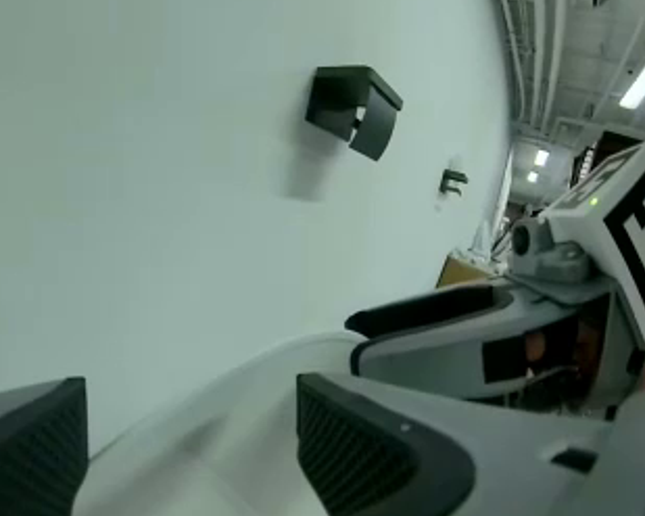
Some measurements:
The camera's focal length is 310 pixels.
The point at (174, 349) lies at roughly 46.4 cm from the camera.
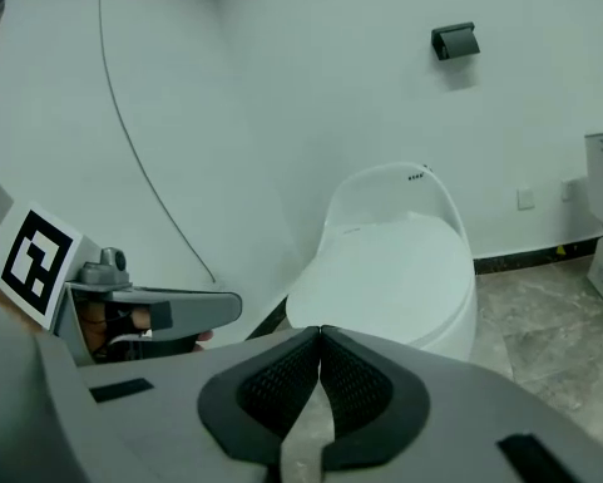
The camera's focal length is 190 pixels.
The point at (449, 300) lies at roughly 20.9 cm from the camera.
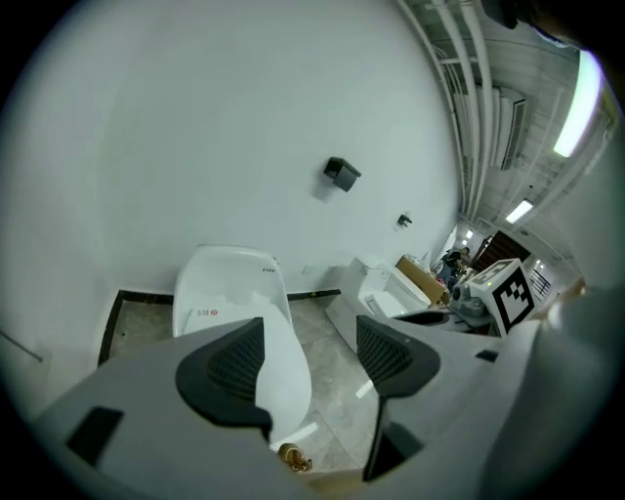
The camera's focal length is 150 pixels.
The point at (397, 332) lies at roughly 5.7 cm from the camera.
